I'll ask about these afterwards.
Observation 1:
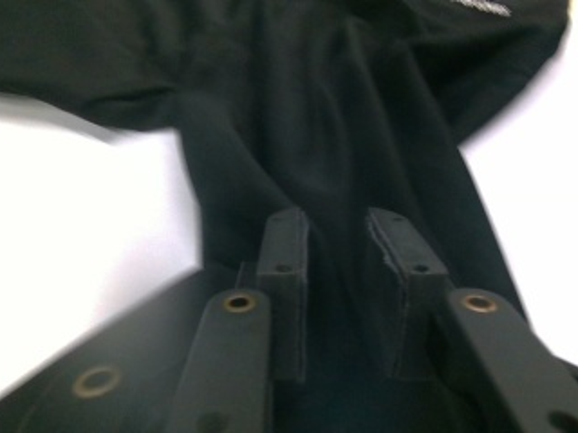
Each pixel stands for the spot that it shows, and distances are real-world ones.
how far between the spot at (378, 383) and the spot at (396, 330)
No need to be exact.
3 centimetres
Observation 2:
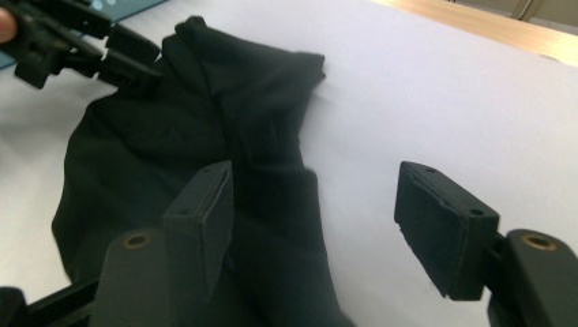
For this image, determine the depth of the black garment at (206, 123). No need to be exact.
21 centimetres
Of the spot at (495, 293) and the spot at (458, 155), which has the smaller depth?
The spot at (495, 293)
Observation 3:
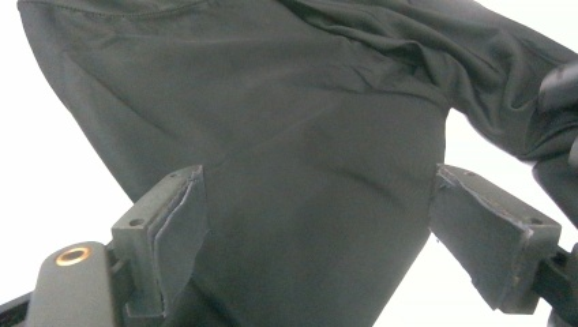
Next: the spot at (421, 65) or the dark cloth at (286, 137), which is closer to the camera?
The dark cloth at (286, 137)
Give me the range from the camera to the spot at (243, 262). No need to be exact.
12 centimetres
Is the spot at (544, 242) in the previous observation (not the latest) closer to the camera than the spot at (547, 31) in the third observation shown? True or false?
True
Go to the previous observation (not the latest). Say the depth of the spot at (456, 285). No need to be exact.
7 centimetres
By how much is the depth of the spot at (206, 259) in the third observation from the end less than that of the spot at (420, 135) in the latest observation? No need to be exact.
4 centimetres
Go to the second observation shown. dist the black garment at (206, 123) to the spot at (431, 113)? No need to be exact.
17 centimetres
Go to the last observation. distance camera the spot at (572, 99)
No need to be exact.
16 centimetres
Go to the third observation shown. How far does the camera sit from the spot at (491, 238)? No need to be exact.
7 centimetres
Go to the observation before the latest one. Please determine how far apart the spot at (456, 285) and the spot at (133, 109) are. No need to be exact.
23 centimetres
